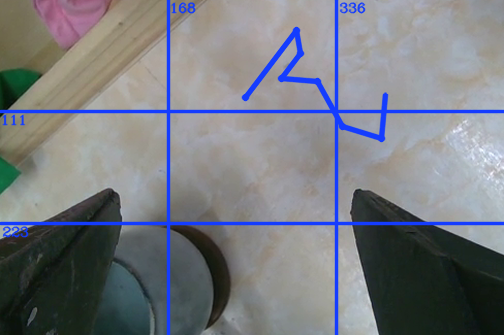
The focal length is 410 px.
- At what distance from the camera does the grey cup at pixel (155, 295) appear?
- approximately 9.6 inches
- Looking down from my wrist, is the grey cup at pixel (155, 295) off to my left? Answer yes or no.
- yes
